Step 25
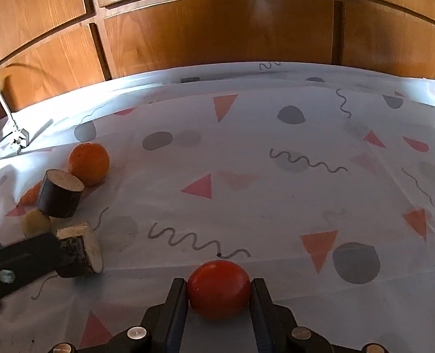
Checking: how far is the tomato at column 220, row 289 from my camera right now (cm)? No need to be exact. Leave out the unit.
10
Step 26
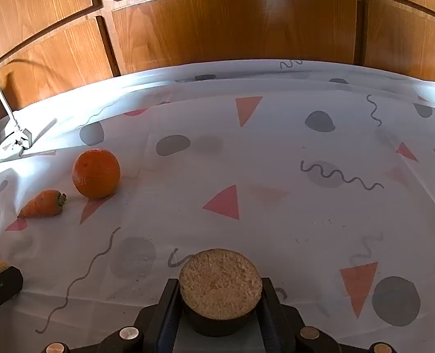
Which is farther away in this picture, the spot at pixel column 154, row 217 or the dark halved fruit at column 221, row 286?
spot at pixel column 154, row 217
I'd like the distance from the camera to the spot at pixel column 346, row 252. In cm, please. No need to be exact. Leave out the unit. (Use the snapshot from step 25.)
13
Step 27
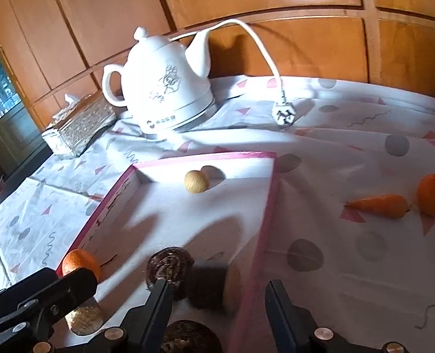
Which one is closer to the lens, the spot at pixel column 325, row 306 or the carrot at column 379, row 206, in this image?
spot at pixel column 325, row 306
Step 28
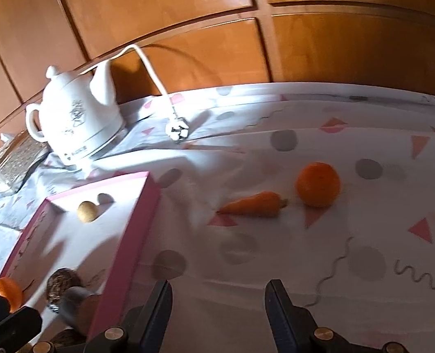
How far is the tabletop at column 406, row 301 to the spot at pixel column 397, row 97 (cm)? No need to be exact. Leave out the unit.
32
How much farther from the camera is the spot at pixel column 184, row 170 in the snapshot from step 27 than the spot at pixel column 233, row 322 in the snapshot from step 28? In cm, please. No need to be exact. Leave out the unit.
14
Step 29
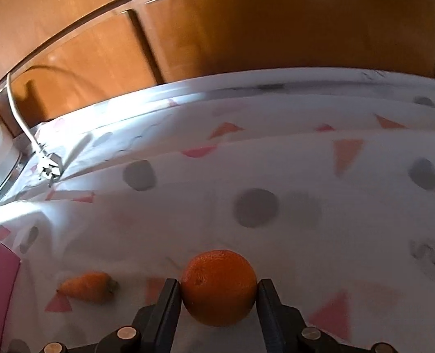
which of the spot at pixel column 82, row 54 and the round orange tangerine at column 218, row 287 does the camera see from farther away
spot at pixel column 82, row 54
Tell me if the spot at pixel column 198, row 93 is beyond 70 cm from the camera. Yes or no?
no
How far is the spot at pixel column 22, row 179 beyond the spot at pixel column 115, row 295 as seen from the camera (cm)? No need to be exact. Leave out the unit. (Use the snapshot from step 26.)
10
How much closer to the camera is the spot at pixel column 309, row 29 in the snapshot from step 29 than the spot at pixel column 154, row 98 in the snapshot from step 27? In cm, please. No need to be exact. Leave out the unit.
14
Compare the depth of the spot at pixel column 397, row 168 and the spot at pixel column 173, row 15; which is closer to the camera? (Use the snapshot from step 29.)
spot at pixel column 397, row 168
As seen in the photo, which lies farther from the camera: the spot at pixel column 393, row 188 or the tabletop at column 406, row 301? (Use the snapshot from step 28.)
spot at pixel column 393, row 188
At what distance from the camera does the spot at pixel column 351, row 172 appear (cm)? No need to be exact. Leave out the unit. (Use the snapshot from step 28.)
23
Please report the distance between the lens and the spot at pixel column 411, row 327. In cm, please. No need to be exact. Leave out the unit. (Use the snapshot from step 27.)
11
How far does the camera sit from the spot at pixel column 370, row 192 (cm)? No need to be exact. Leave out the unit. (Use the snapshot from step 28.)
20
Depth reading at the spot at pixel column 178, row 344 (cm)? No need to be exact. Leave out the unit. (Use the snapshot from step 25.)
8
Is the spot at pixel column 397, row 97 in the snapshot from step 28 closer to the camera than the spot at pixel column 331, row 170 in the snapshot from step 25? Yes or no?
no
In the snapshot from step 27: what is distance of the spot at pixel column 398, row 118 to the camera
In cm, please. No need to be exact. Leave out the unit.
29
